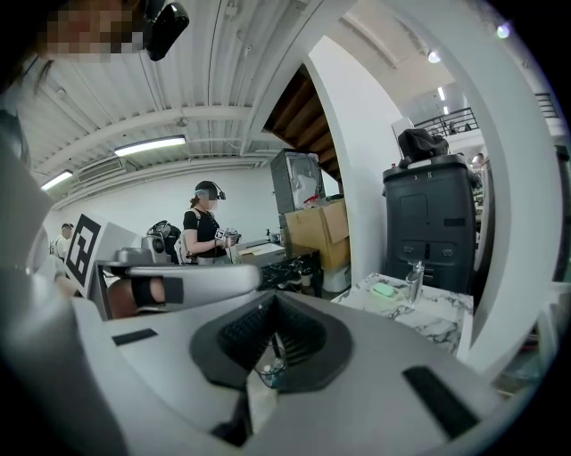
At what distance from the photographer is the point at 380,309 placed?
0.43 meters

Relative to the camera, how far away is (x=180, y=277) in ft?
0.26

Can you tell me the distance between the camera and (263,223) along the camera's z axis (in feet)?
11.16

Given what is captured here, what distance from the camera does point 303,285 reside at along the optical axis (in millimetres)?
1398

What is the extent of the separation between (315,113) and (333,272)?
206.6cm

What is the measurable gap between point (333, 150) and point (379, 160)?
1328 mm

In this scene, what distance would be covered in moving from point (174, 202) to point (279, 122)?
275.2 centimetres

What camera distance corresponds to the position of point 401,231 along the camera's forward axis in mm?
633

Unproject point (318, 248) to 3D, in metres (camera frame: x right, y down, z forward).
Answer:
(0.292, 0.152, 0.978)

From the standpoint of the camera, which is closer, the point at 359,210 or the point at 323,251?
the point at 359,210

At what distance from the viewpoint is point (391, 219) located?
70.2cm

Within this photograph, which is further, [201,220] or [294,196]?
[294,196]

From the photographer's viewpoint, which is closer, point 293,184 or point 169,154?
point 293,184

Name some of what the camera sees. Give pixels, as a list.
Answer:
- counter (428,313)

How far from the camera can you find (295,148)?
2.23 meters

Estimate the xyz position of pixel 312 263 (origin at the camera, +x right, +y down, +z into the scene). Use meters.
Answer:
(0.238, 0.251, 0.919)

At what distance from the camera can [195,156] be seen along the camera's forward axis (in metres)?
2.49

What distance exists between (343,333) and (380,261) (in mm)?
1262
